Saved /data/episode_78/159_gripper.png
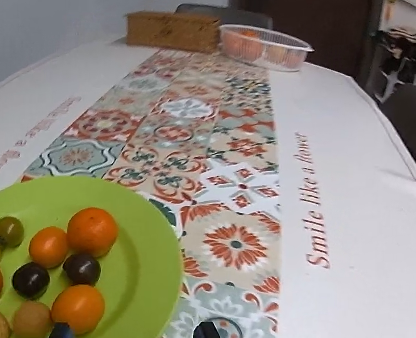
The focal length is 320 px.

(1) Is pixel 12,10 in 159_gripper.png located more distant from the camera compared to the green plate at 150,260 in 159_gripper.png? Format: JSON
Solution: {"result": true}
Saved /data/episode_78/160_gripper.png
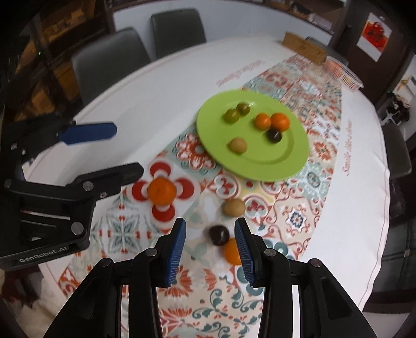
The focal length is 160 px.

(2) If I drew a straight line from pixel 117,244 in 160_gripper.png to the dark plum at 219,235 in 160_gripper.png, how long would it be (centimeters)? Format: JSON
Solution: {"result_cm": 15.2}
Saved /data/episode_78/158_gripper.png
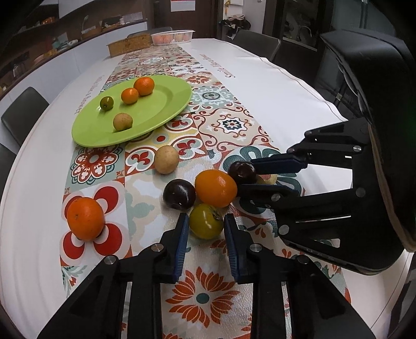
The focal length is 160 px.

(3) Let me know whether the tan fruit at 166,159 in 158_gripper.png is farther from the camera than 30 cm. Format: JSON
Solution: {"result": false}
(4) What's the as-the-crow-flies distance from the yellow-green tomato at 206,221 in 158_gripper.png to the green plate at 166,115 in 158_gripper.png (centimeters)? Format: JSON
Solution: {"result_cm": 15.3}
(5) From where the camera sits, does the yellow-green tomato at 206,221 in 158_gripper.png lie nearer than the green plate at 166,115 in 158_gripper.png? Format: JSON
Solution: {"result": true}
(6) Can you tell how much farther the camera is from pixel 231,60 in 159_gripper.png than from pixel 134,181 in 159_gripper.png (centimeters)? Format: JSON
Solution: {"result_cm": 50.3}
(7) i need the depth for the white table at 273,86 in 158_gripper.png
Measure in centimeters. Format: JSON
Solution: {"result_cm": 31.7}
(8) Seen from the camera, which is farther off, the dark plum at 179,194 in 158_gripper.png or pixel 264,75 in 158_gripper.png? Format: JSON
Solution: {"result": "pixel 264,75 in 158_gripper.png"}
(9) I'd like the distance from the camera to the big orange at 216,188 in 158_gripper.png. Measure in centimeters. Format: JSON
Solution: {"result_cm": 13.0}
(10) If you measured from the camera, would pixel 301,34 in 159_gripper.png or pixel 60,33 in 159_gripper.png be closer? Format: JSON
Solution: {"result": "pixel 60,33 in 159_gripper.png"}
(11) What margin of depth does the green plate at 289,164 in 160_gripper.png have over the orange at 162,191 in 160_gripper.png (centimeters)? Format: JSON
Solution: {"result_cm": 4.9}
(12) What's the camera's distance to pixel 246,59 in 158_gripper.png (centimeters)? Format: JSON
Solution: {"result_cm": 45.7}
